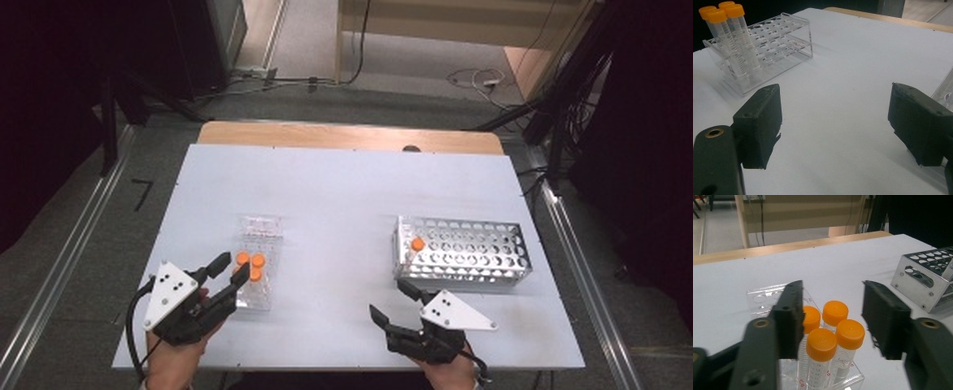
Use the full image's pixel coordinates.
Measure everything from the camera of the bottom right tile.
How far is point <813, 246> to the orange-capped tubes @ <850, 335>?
19.6 inches
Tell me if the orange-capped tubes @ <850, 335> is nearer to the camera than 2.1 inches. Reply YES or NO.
NO
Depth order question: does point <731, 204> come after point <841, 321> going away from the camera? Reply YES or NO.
YES
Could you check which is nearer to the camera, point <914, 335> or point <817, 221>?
Point <914, 335>
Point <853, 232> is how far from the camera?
74.2 inches
